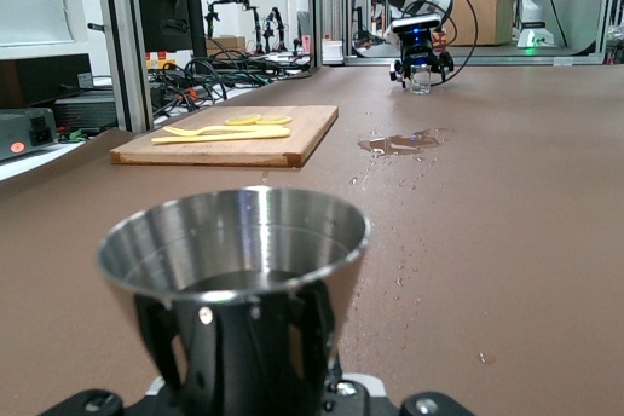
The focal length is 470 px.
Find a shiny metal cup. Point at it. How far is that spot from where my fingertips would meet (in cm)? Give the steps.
Where the fingertips would meet: pixel (274, 352), depth ≈ 16.4 cm
Shiny metal cup: pixel (234, 282), depth ≈ 10.6 cm
Forward = object depth − fingertip depth = 10.6 − 16.4 = -5.8 cm
Right of the fingertips ≈ -0.6 cm
Down from the fingertips ≈ -3.8 cm
Total distance = √(forward² + right² + down²) = √((-5.8)² + (-0.6)² + (-3.8)²) = 7.0 cm
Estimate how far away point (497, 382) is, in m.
0.202
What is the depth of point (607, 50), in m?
2.111
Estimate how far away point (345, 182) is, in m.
0.473
